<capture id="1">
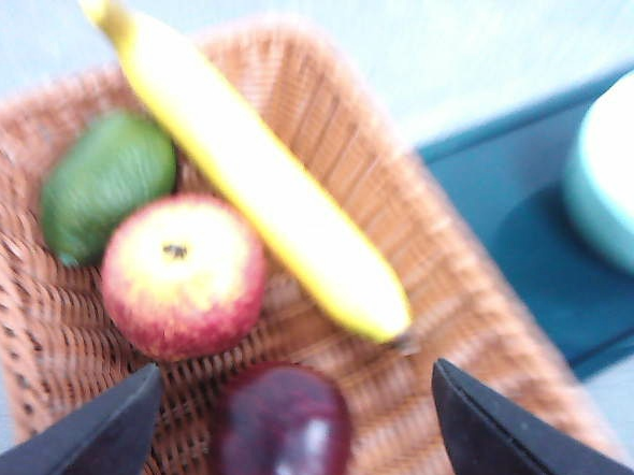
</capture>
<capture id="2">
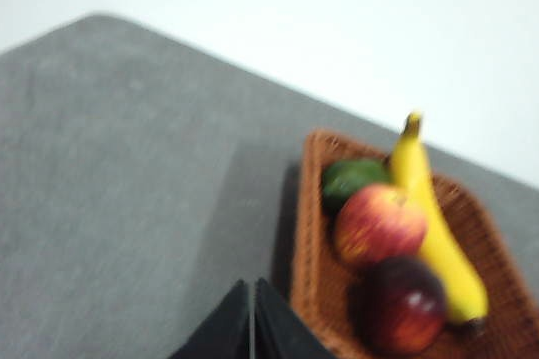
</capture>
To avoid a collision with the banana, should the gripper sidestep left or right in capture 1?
right

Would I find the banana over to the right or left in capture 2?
right

